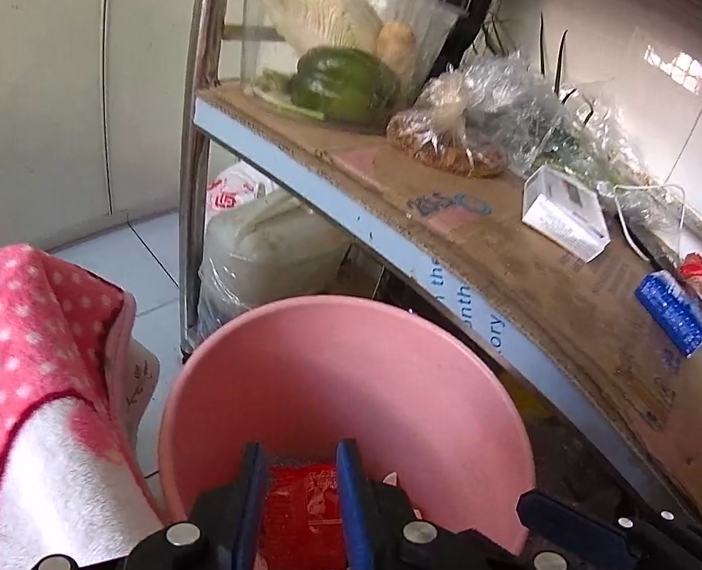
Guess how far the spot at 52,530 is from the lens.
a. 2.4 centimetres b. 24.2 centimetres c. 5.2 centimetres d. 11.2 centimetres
d
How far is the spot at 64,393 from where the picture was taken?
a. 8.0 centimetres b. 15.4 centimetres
b
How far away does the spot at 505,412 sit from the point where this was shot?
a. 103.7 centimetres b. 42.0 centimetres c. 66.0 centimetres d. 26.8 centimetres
d
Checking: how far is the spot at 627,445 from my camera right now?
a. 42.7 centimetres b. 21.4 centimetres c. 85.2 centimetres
b
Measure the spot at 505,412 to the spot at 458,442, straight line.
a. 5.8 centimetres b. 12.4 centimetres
a
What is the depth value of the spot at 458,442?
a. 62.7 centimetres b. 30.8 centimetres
b
